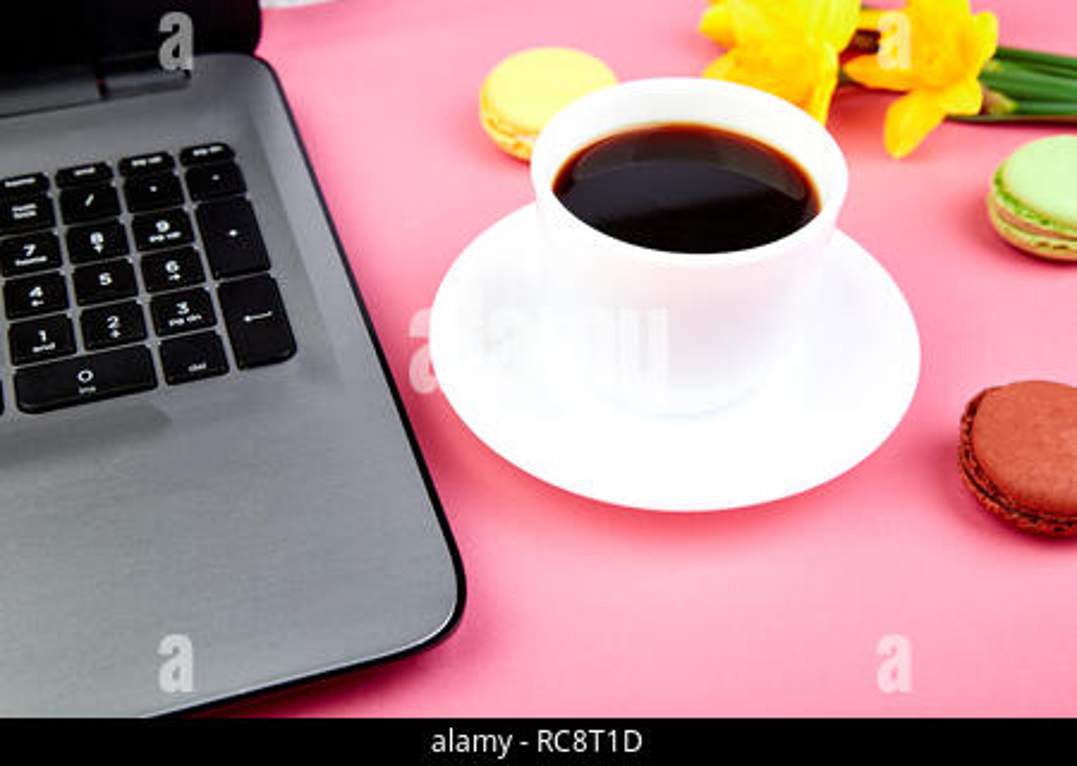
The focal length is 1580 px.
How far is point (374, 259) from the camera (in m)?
0.44
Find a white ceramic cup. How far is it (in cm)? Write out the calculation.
Position in the image: (683, 293)
Opposite edges: (659, 412), (707, 80)
Apparent size = √((707 - 659)² + (412 - 80)²) = 335 px
Actual size ≈ 7.9 cm
Distance from the camera = focal length · actual size / apparent size = 1580 · 7.9 / 335 = 37.3 cm
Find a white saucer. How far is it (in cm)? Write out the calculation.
Position in the image: (671, 451)
Opposite edges: (436, 369), (905, 408)
Apparent size = √((905 - 436)² + (408 - 369)²) = 471 px
Actual size ≈ 11.3 cm
Distance from the camera = focal length · actual size / apparent size = 1580 · 11.3 / 471 = 37.9 cm
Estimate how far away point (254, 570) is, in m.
0.35
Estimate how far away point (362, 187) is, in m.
0.46
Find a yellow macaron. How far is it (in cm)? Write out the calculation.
Position in the image: (537, 94)
Opposite edges: (484, 128), (592, 56)
Apparent size = √((592 - 484)² + (128 - 56)²) = 130 px
Actual size ≈ 3.8 cm
Distance from the camera = focal length · actual size / apparent size = 1580 · 3.8 / 130 = 46.2 cm
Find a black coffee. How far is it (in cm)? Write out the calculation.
Position in the image: (688, 190)
Opposite edges: (556, 180), (817, 199)
Apparent size = √((817 - 556)² + (199 - 180)²) = 262 px
Actual size ≈ 6.5 cm
Distance from the camera = focal length · actual size / apparent size = 1580 · 6.5 / 262 = 39.2 cm
